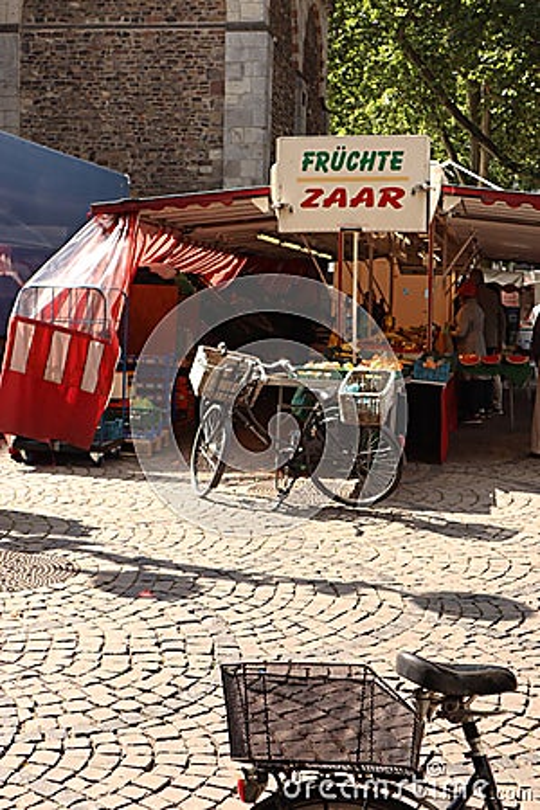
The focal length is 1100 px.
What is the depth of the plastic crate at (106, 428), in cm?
1043.0
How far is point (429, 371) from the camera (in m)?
10.508
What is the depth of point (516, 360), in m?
12.391
